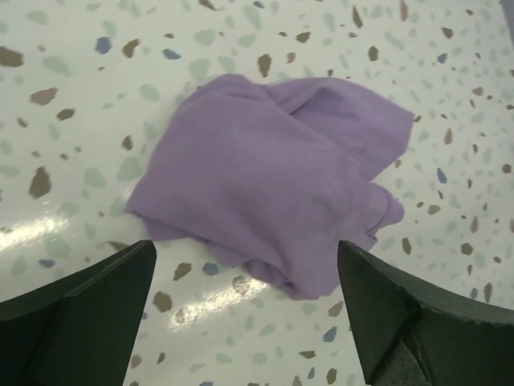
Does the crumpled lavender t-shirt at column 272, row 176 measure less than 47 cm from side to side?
Yes
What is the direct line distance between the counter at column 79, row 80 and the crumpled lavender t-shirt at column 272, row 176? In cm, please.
Straight line: 18 cm.
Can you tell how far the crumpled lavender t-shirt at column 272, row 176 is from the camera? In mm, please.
Its depth is about 227 mm.
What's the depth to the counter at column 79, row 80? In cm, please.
26 cm.
